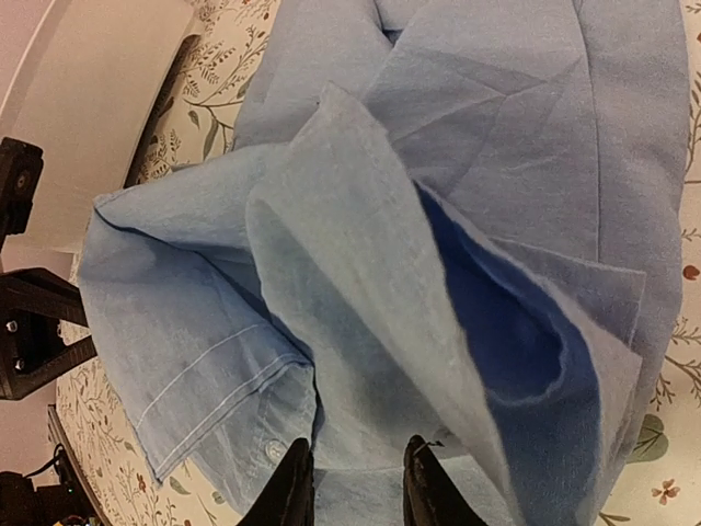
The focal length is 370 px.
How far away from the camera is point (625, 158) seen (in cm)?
11.0

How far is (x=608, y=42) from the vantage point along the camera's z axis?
11.5 centimetres

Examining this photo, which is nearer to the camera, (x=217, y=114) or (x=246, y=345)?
(x=246, y=345)

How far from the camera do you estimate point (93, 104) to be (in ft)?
0.89

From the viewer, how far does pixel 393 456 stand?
0.415 ft

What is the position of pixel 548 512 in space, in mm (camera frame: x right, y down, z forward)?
(70, 89, 99)

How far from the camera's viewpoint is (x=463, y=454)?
117 millimetres

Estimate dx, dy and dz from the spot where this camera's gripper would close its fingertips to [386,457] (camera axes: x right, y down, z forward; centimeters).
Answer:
(1.1, 2.2, 3.5)

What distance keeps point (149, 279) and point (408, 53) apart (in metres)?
0.16

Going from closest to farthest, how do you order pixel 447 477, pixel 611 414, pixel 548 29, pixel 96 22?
pixel 447 477 < pixel 611 414 < pixel 548 29 < pixel 96 22

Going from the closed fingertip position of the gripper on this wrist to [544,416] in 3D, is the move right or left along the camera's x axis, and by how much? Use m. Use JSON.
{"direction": "right", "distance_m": 0.062}

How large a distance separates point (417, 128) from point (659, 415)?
154 millimetres

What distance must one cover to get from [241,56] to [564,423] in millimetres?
336

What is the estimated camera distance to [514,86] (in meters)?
0.13

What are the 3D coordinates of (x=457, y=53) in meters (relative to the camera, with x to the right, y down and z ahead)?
(0.046, -0.091, 0.142)

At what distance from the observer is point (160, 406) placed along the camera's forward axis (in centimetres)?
12.7

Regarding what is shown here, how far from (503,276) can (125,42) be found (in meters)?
0.38

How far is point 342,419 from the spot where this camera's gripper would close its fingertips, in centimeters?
3.5

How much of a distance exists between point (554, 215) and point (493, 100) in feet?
0.17

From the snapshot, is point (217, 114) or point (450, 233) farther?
point (217, 114)

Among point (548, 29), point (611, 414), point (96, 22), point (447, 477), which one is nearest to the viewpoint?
point (447, 477)

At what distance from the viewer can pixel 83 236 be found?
310 mm

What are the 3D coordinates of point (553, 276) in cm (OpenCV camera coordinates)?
(7.0, 0.5, 11.7)

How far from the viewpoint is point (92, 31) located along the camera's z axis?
0.785ft

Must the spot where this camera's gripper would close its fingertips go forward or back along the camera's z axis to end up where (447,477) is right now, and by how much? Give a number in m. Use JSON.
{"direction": "back", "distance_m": 0.024}

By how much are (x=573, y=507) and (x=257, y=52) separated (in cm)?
34.8

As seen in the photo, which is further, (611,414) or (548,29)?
(548,29)
